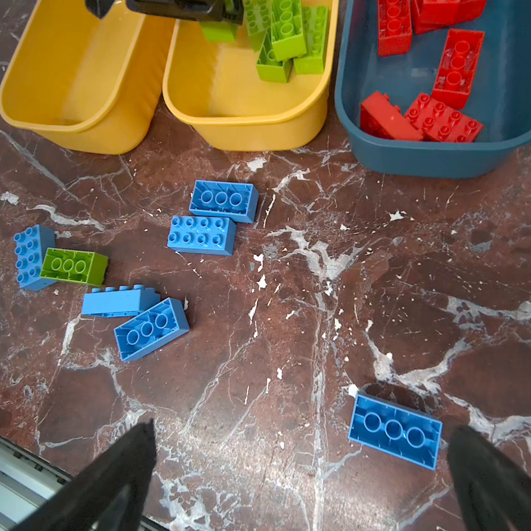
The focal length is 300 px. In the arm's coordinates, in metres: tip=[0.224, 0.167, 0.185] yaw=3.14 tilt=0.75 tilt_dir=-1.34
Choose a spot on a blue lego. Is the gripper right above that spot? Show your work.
Blue lego: pixel (393, 430)
Going straight down, the gripper lands at: (338, 383)
Offset right in the picture ≈ 0.043 m
Offset up in the picture ≈ -0.031 m
Picture right, in the arm's axes = (cos(yaw), sin(yaw)) = (cos(3.14), sin(3.14)) = (-1.000, 0.002)
Picture up, in the arm's axes = (-sin(yaw), cos(yaw)) = (-0.002, -1.000)
Move = offset right · picture right + offset up · picture up = 0.043 · (-1.000, 0.002) + (-0.031) · (-0.002, -1.000) = (-0.043, 0.031) m
New position = tip + move = (0.224, 0.167) + (-0.043, 0.031) = (0.181, 0.198) m
Length of the move = √((-0.043)² + 0.031²) = 0.053 m
Lined up (within 0.02 m)? 0.053 ≥ 0.02, so no
